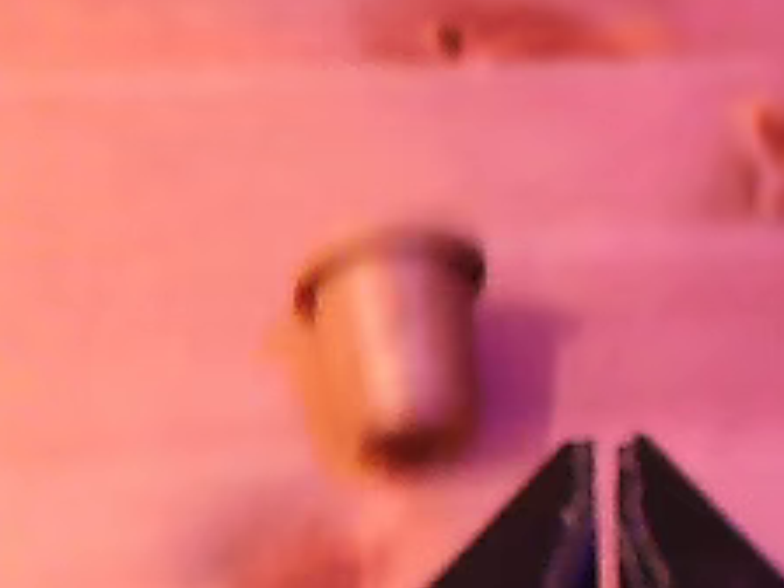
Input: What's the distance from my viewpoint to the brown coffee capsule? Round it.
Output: 9 inches.
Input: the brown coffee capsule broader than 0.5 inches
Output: Yes.
